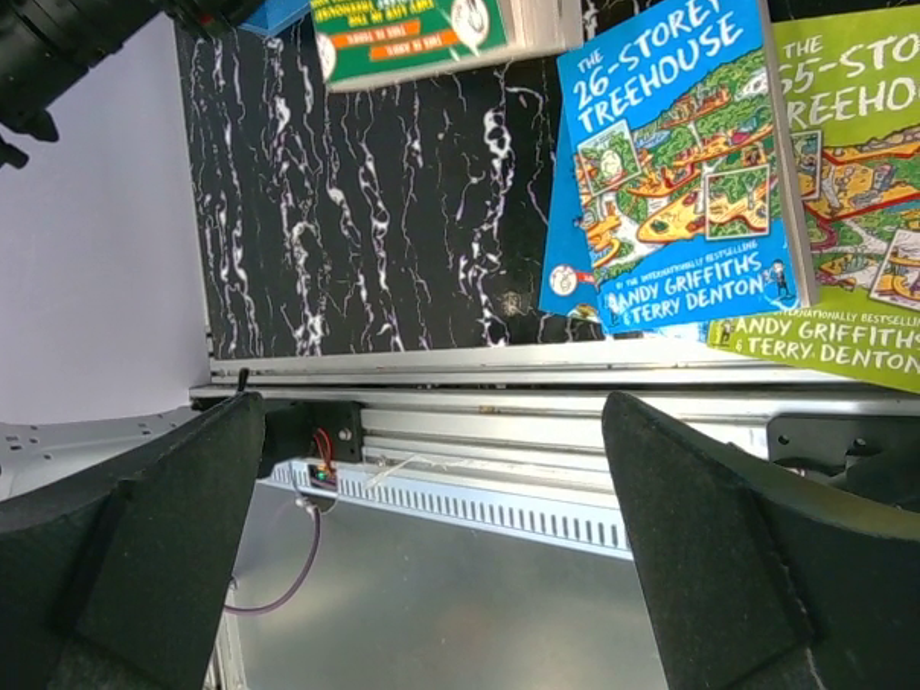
<question>If the lime-green book @ 850,66 slid a bit leftward in the camera's view, would the room between it and the gripper become larger or smaller?
Options: smaller | larger</question>
<answer>smaller</answer>
<question>Pulling the blue cover @ 667,102 to centre it in the picture: is the leading edge its left or right side?
Options: right | left</question>
<answer>left</answer>
